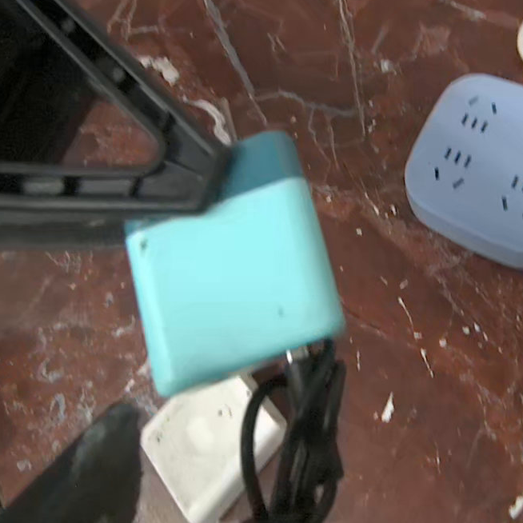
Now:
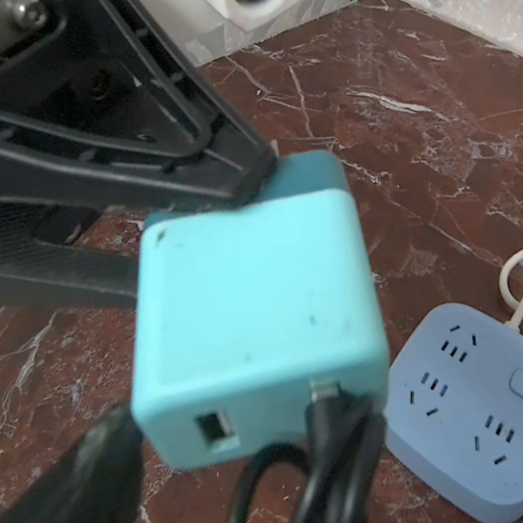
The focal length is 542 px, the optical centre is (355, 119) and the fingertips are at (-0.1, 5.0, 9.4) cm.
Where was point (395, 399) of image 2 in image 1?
[420, 178]
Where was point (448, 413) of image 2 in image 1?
[473, 181]
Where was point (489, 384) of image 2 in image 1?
[513, 147]
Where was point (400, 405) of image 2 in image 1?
[426, 182]
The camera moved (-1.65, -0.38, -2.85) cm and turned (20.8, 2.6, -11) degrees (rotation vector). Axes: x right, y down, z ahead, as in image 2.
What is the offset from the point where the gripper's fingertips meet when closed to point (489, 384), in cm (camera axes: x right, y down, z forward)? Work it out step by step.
In image 1: (513, 147)
Lens distortion: small
With the camera's turn undone = (513, 147) rotated by (-20.8, -2.6, 11) degrees = (472, 386)
Disparity in x = 472 - 489 = -17 px
Pixels from centre = 472 - 355 = 117 px
Depth = (focal length * move right - pixels from centre * move ahead) / disparity = (542 * (-1.65) - 117 * (-2.85)) / (-17) = (-894.3 - (-333.45)) / (-17) = -560.85 / (-17) = 33.0 cm
Right of the camera ~ 8.2 cm
Down from the camera ~ 15.1 cm
From the fingertips = (right, down, depth) - fingertips = (8.2, 15.1, 33.0) - (-0.1, 5.0, 9.4) = (8.3, 10.1, 23.6) cm
Between the fingers? no
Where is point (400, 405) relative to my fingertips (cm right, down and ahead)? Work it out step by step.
In image 1: (426, 182)
Lens distortion: small
With the camera's turn undone = (426, 182) rotated by (-20.8, -2.6, 11) degrees = (373, 410)
Disparity in x = 373 - 400 = -27 px
Pixels from centre = 373 - 355 = 18 px
Depth = (focal length * move right - pixels from centre * move ahead) / disparity = (542 * (-1.65) - 18 * (-2.85)) / (-27) = (-894.3 - (-51.3)) / (-27) = -843 / (-27) = 31.2 cm
Right of the camera ~ 2.6 cm
Down from the camera ~ 15.4 cm
From the fingertips = (right, down, depth) - fingertips = (2.6, 15.4, 31.2) - (-0.1, 5.0, 9.4) = (2.7, 10.4, 21.8) cm
Between the fingers? no
